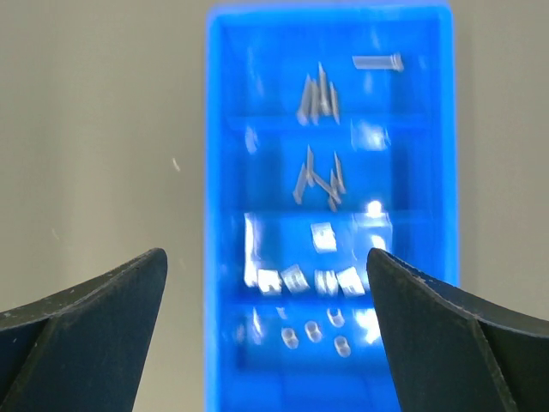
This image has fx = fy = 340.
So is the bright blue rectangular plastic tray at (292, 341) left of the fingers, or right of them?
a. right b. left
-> a. right
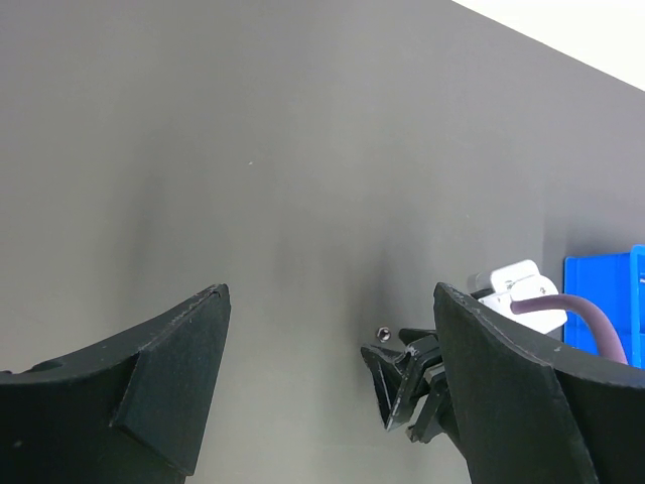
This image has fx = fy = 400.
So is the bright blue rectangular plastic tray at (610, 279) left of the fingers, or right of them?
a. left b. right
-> b. right
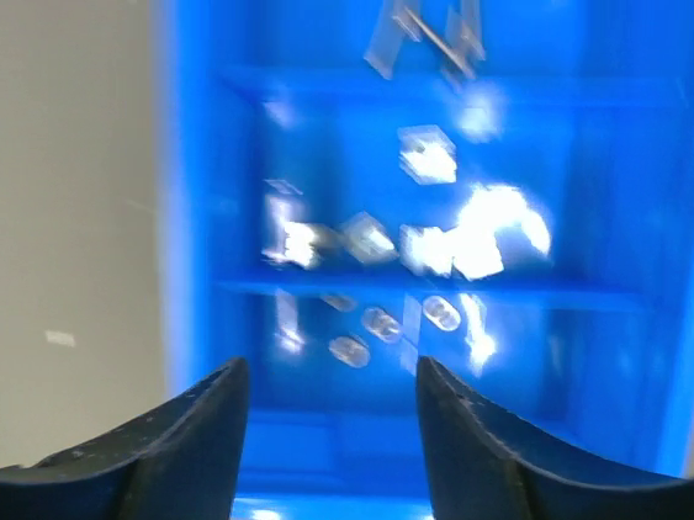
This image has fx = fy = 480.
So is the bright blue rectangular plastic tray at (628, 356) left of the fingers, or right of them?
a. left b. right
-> b. right
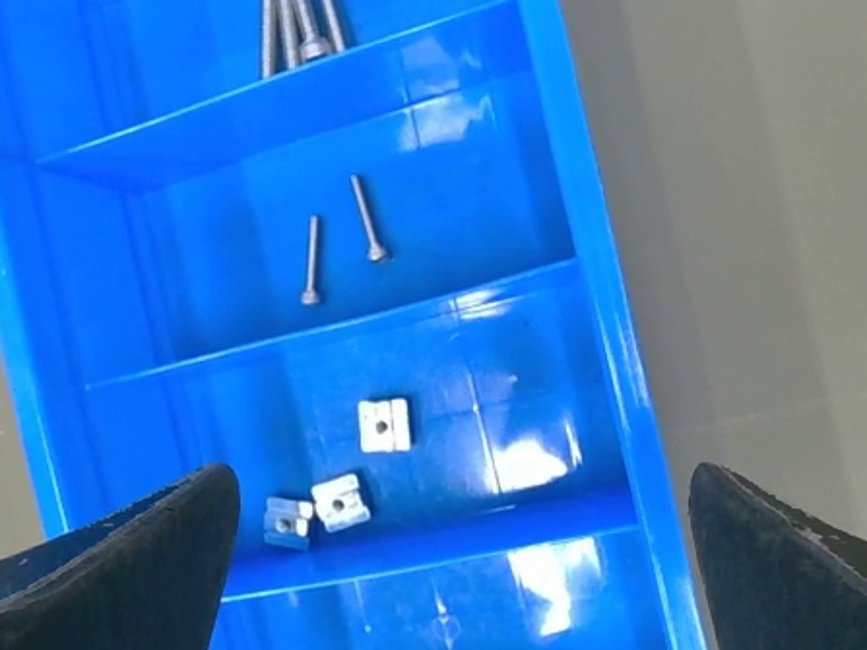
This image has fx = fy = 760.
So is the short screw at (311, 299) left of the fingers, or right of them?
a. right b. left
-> b. left
